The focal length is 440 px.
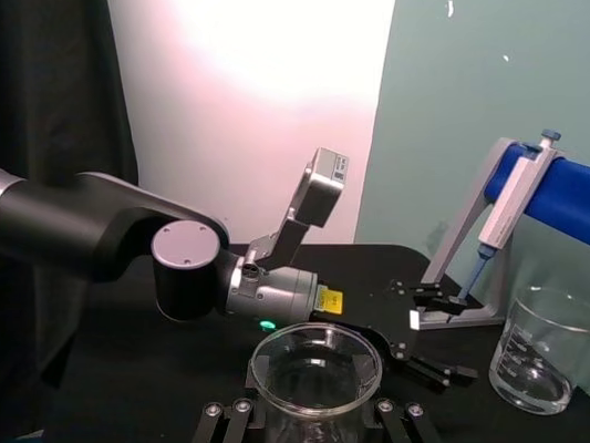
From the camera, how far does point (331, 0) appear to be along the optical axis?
0.959 metres

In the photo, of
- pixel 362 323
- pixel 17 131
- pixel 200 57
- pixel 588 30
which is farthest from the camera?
pixel 200 57

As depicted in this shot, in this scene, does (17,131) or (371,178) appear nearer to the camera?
(17,131)

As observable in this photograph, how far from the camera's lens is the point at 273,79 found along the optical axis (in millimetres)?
997

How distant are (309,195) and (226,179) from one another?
79.6 centimetres

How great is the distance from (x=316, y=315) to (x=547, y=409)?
30.4cm

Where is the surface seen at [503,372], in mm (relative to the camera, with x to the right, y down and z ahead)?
(238, 173, 493)

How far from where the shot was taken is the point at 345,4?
970mm

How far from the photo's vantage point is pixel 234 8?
923 millimetres

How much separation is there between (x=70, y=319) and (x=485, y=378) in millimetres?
702

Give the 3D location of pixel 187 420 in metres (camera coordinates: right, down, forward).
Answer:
(-0.103, 0.190, 0.409)

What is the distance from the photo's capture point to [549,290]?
1.689 feet

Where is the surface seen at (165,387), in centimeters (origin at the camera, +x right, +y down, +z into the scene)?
(-13.6, 17.4, 44.8)

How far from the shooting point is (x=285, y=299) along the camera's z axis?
0.376 metres

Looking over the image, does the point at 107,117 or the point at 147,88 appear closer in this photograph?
the point at 107,117

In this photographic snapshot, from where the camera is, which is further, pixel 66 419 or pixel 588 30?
pixel 588 30

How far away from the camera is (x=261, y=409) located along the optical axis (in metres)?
0.137

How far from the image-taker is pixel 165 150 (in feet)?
3.296

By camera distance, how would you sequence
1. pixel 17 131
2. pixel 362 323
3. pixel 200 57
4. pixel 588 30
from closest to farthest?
pixel 362 323 → pixel 588 30 → pixel 17 131 → pixel 200 57

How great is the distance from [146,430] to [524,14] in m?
0.726

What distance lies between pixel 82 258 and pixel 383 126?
0.822 m

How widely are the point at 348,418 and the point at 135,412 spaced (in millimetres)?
347

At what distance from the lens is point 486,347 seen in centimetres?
59.2
